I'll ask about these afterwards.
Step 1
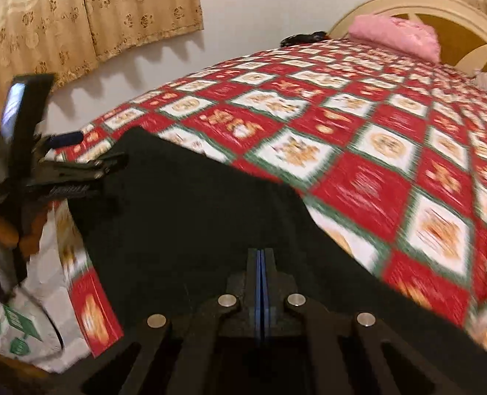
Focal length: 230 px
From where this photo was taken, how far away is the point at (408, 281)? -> 134 millimeters
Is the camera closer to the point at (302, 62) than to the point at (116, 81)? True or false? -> True
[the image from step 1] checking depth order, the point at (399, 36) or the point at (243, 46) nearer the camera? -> The point at (399, 36)
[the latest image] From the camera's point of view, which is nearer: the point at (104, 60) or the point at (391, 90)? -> The point at (391, 90)
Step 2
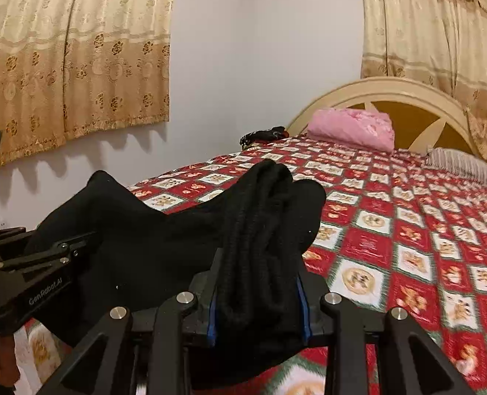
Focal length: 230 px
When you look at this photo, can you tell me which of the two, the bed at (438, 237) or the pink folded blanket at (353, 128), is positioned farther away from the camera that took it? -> The pink folded blanket
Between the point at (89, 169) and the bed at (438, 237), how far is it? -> 1545 millimeters
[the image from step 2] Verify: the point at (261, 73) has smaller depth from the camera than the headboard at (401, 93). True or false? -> False
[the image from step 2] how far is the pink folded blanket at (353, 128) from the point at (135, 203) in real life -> 1348 millimeters
